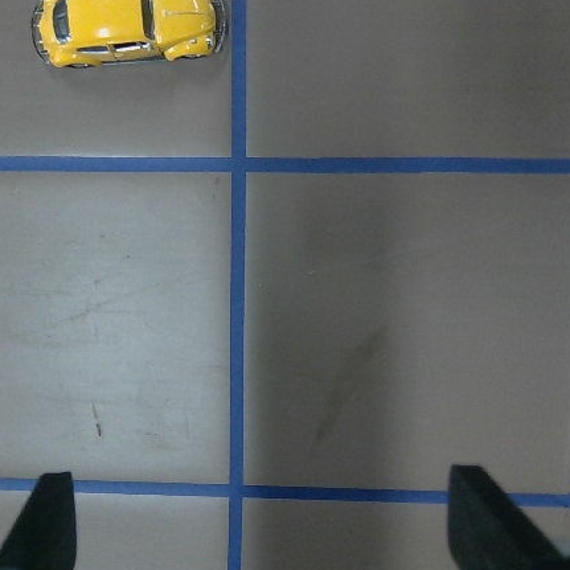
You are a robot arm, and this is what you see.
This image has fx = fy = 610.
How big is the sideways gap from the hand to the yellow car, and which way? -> left by 7.0 cm
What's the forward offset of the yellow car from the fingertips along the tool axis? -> 23.8 cm
